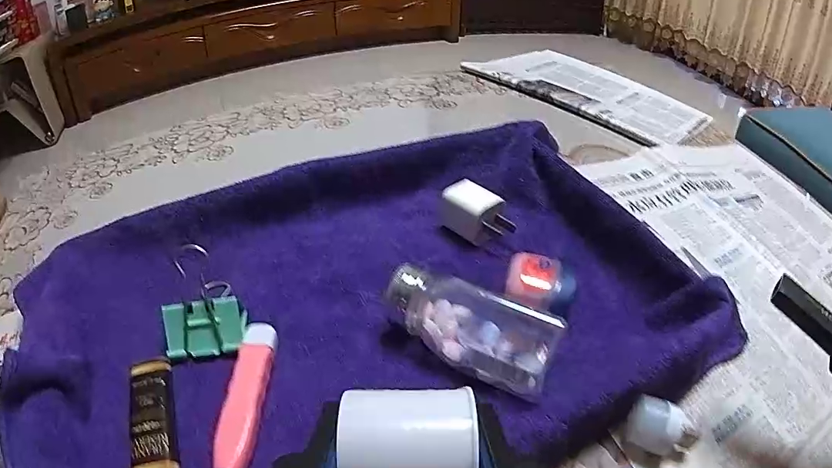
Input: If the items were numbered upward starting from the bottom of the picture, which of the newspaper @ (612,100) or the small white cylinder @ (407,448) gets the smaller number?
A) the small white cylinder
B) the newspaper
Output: A)
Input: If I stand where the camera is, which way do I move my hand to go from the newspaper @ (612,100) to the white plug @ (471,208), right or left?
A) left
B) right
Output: A)
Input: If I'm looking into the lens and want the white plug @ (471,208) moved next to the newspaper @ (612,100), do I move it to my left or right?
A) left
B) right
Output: A)
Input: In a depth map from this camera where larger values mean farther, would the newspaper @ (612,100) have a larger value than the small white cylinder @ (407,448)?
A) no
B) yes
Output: B)
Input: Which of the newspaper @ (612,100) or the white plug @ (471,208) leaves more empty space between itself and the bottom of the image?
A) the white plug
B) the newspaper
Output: B)
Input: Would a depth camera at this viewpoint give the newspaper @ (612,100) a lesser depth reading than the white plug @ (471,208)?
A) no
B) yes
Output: A)
